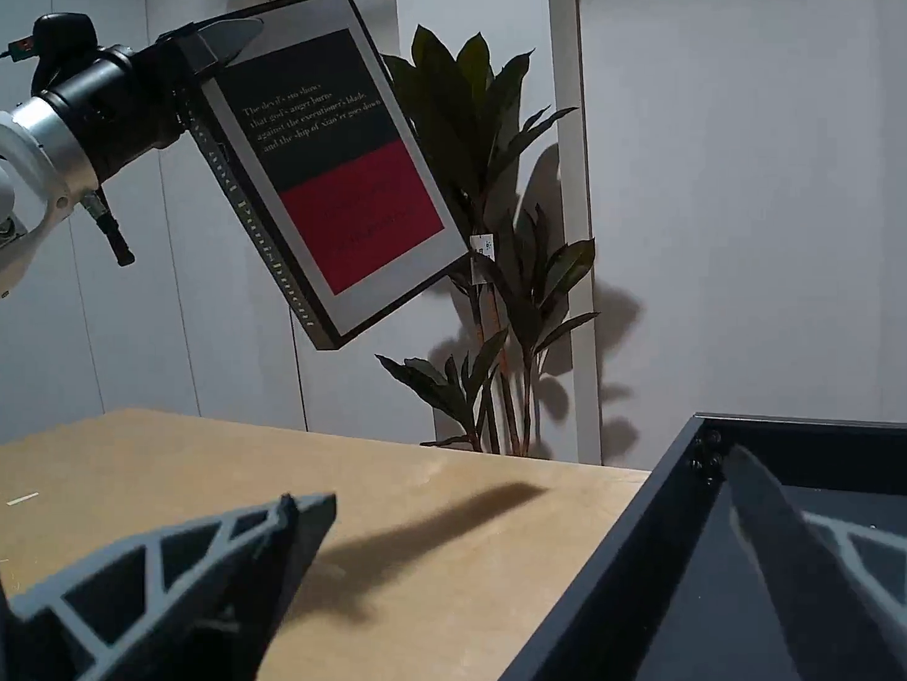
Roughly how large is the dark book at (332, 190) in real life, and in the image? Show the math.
Real size ≈ 26.5 cm
Opposite edges: (244, 9), (391, 309)
Size in pixels = sqrt((391 - 244)^2 + (309 - 9)^2) = 334 px
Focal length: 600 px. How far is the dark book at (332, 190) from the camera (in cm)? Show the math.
Distance = focal length * real size / size in pixels = 600 * 26.5 / 334 = 47.6 cm
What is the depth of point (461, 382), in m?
1.694
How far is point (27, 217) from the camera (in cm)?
34.3
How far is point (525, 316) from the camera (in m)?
1.595
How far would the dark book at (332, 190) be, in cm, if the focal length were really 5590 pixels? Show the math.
Distance = focal length * real size / size in pixels = 5590 * 26.5 / 334 = 443.5 cm
